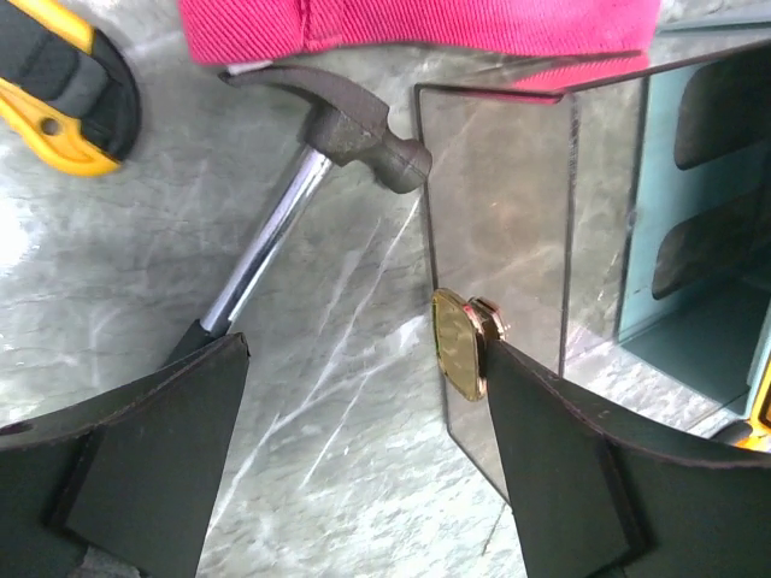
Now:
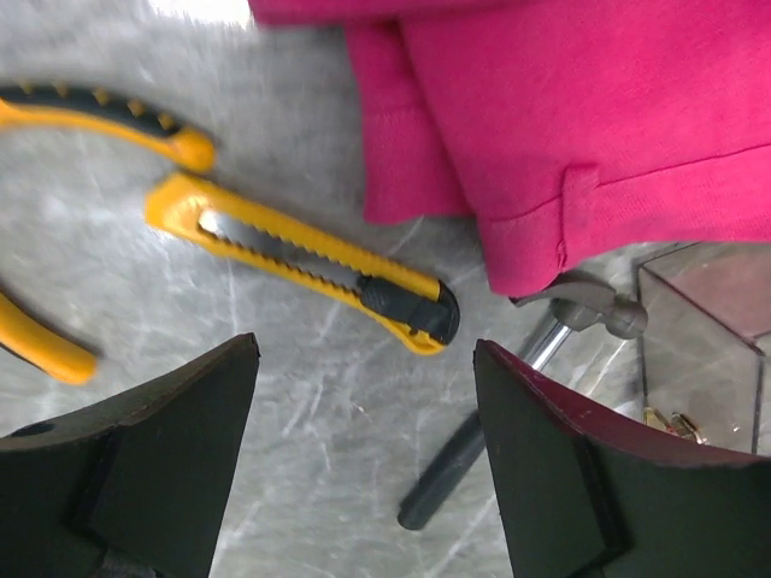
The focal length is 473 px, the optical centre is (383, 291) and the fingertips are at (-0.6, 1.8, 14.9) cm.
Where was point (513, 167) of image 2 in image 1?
out of view
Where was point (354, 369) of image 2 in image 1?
out of view
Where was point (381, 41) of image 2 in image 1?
out of view
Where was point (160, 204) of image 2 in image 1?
out of view
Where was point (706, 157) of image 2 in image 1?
out of view
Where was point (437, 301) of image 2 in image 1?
[88, 53]
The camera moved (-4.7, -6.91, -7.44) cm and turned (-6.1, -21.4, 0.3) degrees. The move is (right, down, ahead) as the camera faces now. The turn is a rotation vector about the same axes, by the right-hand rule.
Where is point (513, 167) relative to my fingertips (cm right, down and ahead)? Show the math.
Same point in image 1: out of view, so can't triangulate
Estimated depth ≈ 15.4 cm
Right of the camera = (x − centre x) × depth / focal length = (513 − 383) × 15.4 / 473 = 4.2 cm
Down from the camera = (y − centre y) × depth / focal length = (167 − 291) × 15.4 / 473 = -4.0 cm
Offset = (right, down, depth) − fingertips = (4.2, -4.0, 15.4) − (-0.6, 1.8, 14.9) = (4.8, -5.8, 0.5) cm
Is that point where the fingertips would close? no
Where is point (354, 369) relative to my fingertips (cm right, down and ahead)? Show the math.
Same point in image 1: out of view, so can't triangulate
Estimated depth ≈ 21.4 cm
Right of the camera = (x − centre x) × depth / focal length = (354 − 383) × 21.4 / 473 = -1.3 cm
Down from the camera = (y − centre y) × depth / focal length = (369 − 291) × 21.4 / 473 = 3.5 cm
Offset = (right, down, depth) − fingertips = (-1.3, 3.5, 21.4) − (-0.6, 1.8, 14.9) = (-0.7, 1.7, 6.5) cm
Is that point where the fingertips would close? no
